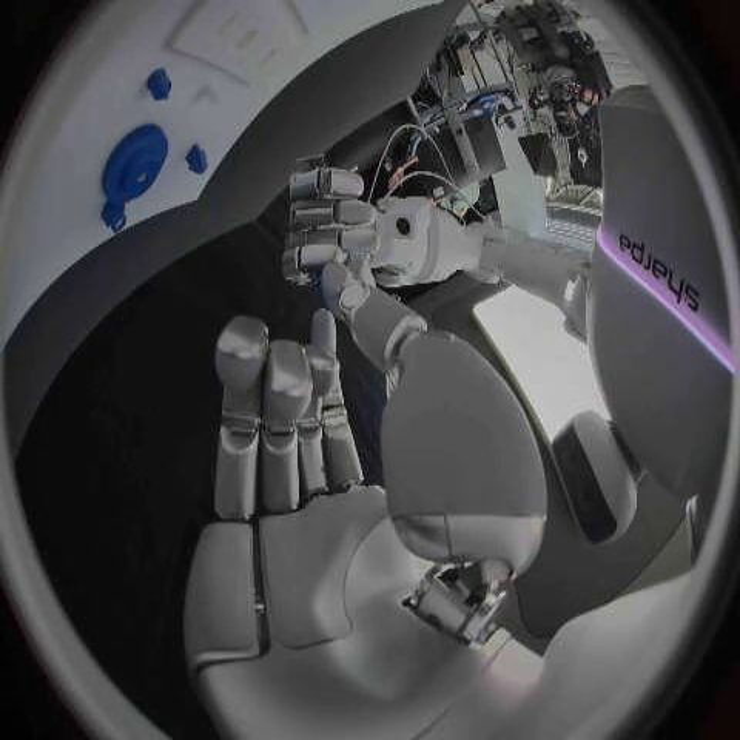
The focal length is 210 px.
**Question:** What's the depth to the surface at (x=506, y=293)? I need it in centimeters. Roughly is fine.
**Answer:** Roughly 195 centimeters.

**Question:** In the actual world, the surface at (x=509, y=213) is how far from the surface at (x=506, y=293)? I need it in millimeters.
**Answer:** Roughly 1055 millimeters.

